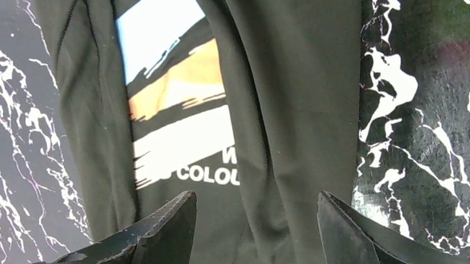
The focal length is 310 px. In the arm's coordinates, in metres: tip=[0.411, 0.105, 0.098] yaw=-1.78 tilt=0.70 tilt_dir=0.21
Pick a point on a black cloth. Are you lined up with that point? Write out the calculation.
Black cloth: at (284, 20)
Going straight down, the gripper lands at: (294, 159)
Gap right in the image: about -0.008 m
Gap up in the image: about 0.093 m
Image right, in the arm's axes = (cos(yaw), sin(yaw)) = (cos(-1.78), sin(-1.78)) = (-0.208, -0.978)
Image up, in the arm's axes = (-sin(yaw), cos(yaw)) = (0.978, -0.208)
Move = gap right * image right + gap up * image up = -0.008 * (-0.208, -0.978) + 0.093 * (0.978, -0.208) = (0.093, -0.012) m
Target = tip + move = (0.411, 0.105) + (0.093, -0.012) = (0.504, 0.093) m
Distance to move = sqrt(0.093^2 + (-0.012)^2) = 0.094 m
Lined up (within 0.02 m)? 0.094 >= 0.02, so no
